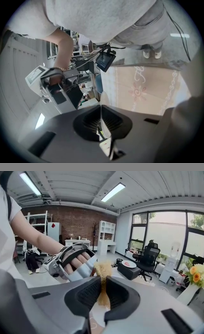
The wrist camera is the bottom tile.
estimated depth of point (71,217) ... 261.2 cm
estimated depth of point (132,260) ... 277.8 cm
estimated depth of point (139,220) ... 240.0 cm
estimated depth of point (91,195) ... 186.8 cm
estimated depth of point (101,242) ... 316.9 cm
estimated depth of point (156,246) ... 136.1 cm
